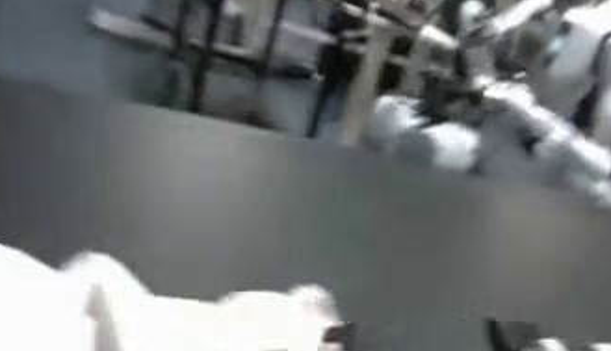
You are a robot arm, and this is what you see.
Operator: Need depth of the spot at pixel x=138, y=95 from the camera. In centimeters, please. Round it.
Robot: It's roughly 279 centimeters from the lens.
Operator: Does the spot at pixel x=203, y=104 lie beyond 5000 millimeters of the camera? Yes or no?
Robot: no
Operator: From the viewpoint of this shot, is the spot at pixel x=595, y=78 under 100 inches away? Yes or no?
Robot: yes
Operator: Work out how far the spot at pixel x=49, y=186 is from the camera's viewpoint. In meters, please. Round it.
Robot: 0.43 meters, roughly.
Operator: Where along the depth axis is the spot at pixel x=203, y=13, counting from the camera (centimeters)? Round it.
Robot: 377 centimeters from the camera.
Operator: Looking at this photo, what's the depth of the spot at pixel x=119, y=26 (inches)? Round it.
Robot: Somewhere near 141 inches.
